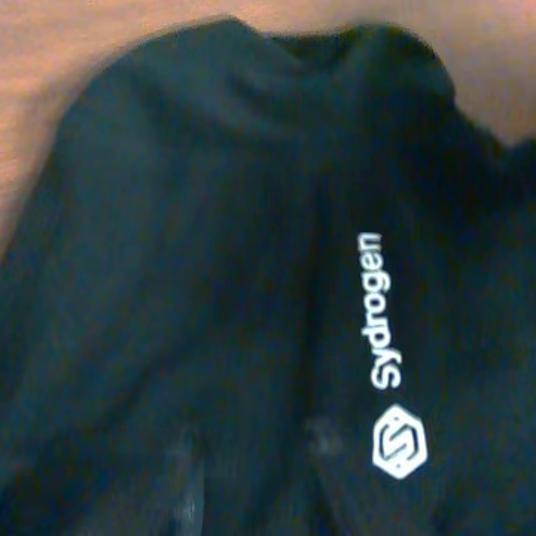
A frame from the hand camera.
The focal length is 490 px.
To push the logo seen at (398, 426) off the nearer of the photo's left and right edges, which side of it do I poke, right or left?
Left.
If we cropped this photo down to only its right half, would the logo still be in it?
Yes.
